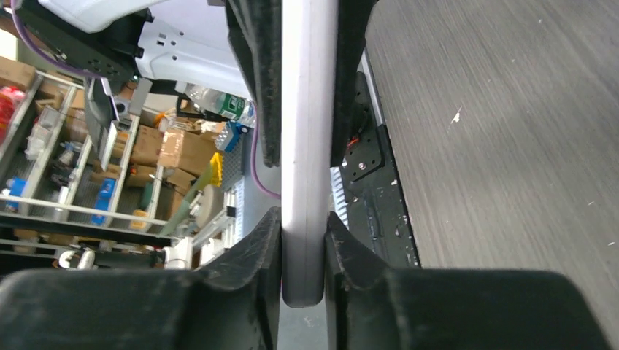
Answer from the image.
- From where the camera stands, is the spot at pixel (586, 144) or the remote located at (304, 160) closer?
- That's the remote located at (304, 160).
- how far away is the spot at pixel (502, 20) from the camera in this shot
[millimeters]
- Approximately 373 millimeters.
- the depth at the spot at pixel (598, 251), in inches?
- I'd say 10.0 inches.
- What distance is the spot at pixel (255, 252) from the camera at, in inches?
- Close to 3.9 inches.
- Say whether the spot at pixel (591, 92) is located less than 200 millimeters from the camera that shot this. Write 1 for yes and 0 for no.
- 0
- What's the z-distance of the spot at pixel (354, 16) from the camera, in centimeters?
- I'd estimate 10.1 centimeters.
